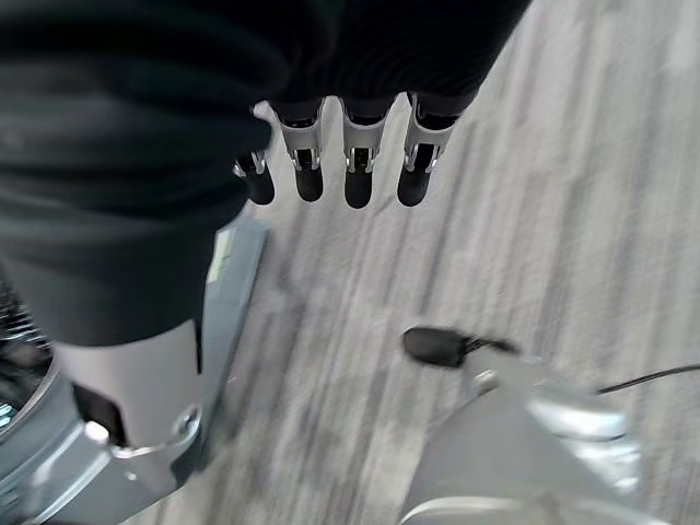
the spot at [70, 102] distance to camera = 4.4 cm.
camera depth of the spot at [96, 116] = 4.5 cm.
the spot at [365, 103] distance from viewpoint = 12.8 cm.
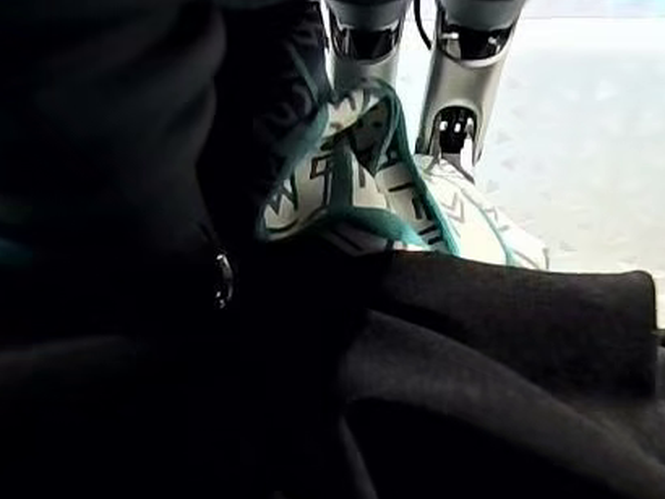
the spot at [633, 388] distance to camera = 9.3 cm.
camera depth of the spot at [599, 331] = 9.9 cm.
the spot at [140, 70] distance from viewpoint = 6.8 cm.
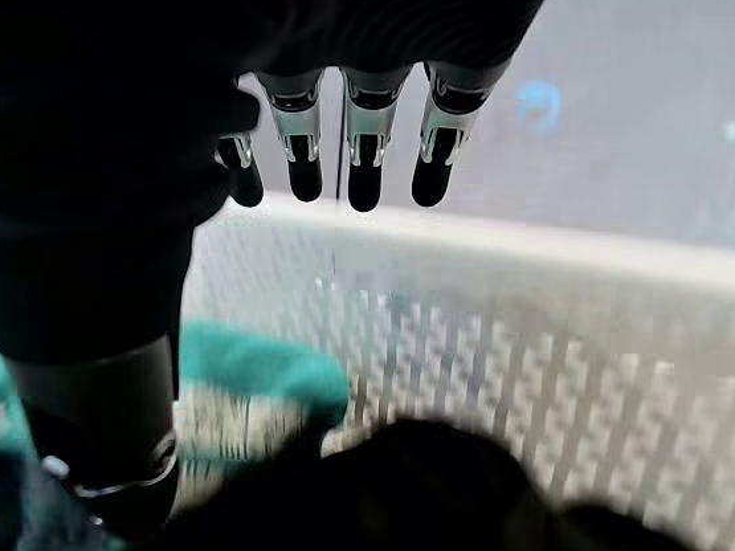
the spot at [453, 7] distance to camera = 7.4 cm.
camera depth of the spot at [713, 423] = 24.8 cm.
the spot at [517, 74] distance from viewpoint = 48.3 cm.
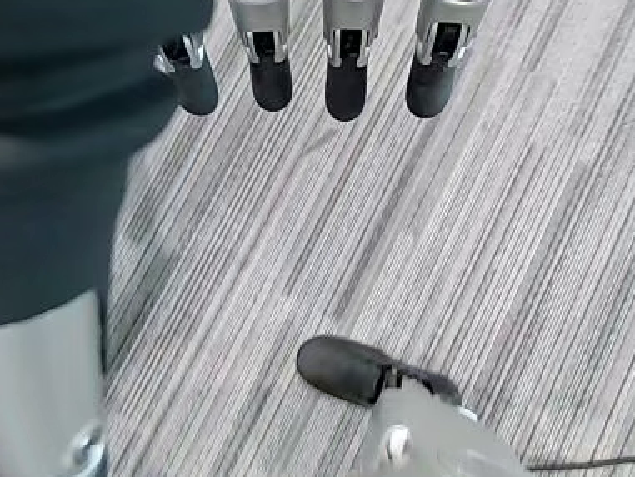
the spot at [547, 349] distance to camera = 58.8 cm.
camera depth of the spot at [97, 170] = 6.1 cm.
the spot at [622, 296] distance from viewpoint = 59.1 cm.
